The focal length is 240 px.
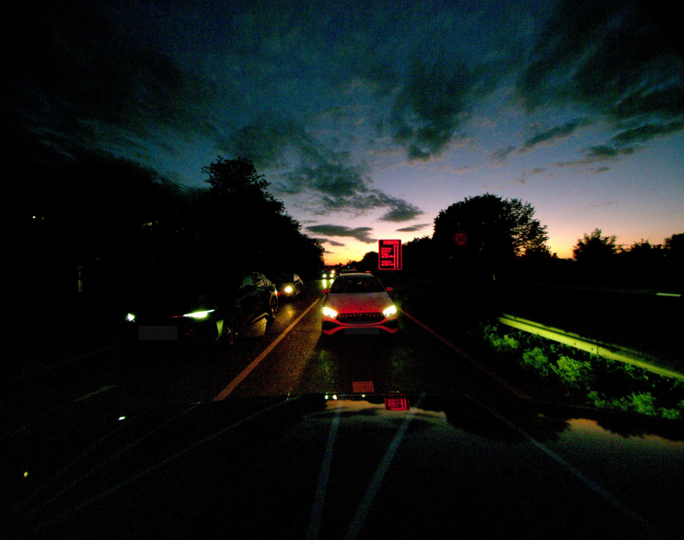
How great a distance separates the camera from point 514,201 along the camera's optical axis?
2946cm

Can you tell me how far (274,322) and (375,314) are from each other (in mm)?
4043

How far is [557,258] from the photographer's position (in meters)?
59.5

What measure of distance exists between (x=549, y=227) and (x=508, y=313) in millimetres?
31486

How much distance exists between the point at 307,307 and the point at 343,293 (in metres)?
3.58

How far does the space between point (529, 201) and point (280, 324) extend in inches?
1324

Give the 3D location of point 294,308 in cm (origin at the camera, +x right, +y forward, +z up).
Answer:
(-225, 1102, -163)

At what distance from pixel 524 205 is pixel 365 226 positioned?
20.5 meters

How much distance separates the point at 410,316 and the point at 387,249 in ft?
60.8

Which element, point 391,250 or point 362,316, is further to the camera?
point 391,250

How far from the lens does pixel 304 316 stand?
8.88 m

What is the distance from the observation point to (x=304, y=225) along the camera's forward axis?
61819 mm

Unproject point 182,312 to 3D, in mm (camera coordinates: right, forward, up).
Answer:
(-3029, 4524, -757)

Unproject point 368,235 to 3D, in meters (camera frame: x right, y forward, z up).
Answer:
(2.78, 26.16, 4.07)

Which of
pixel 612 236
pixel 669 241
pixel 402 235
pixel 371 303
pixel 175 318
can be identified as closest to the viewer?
pixel 175 318

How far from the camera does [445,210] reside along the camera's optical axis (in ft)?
123

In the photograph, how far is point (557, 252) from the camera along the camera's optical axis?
62.1 metres

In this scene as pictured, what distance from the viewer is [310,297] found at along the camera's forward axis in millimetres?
15359

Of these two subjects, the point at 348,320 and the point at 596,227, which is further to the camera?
the point at 596,227

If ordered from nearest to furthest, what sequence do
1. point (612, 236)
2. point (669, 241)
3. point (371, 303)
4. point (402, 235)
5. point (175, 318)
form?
1. point (175, 318)
2. point (371, 303)
3. point (402, 235)
4. point (612, 236)
5. point (669, 241)

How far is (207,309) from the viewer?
4693mm

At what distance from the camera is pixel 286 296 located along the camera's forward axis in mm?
12464
